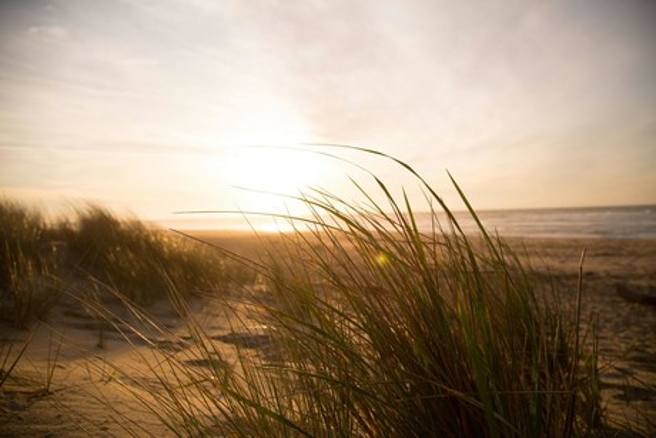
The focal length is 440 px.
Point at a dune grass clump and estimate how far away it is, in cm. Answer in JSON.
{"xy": [141, 257], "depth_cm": 469.0}
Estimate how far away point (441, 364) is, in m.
1.691
